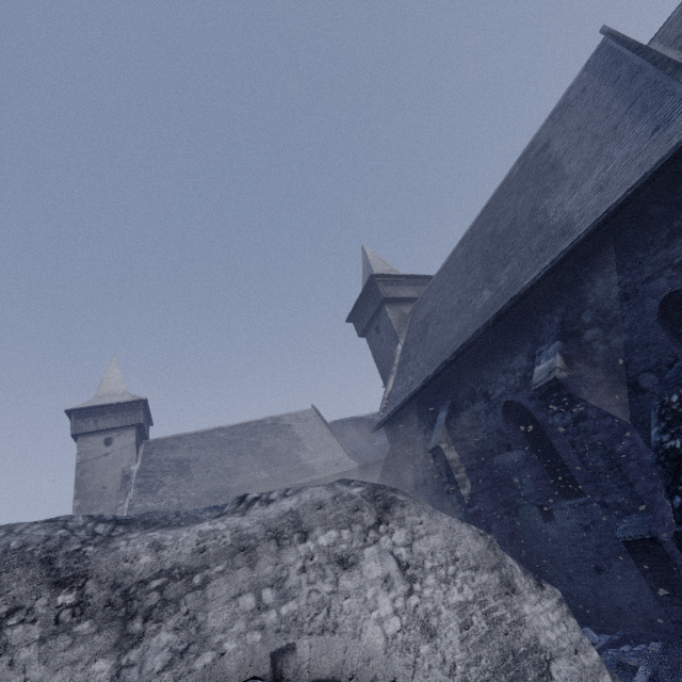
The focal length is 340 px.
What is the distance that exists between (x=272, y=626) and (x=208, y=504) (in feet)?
61.3

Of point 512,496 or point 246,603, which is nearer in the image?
point 246,603

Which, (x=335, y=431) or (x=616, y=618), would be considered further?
(x=335, y=431)

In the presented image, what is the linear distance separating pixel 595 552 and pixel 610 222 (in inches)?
280

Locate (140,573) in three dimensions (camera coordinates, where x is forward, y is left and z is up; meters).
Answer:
(2.30, 1.36, -1.57)

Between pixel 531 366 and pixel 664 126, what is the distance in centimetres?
522

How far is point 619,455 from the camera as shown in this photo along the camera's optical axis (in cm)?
616

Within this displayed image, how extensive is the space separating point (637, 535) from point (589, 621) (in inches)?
160

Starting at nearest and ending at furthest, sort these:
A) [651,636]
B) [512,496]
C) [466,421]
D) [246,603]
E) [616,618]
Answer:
[246,603] → [651,636] → [616,618] → [512,496] → [466,421]

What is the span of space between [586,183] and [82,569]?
10448 millimetres

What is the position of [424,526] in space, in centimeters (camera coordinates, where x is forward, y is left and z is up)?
(285, -70, -155)

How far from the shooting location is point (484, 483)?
989cm

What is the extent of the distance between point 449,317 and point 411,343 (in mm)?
3630

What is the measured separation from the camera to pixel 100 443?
20891 mm

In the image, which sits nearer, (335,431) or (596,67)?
(596,67)

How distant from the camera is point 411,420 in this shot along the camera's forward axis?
43.9 ft

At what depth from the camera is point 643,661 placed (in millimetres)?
5797

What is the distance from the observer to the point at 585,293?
7.30m

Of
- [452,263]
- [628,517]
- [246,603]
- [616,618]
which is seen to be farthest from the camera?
[452,263]

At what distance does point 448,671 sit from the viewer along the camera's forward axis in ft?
7.64

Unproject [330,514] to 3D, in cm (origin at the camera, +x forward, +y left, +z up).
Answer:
(276, 8, -140)

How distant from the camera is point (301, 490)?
2979mm

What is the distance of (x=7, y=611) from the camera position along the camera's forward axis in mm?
2068
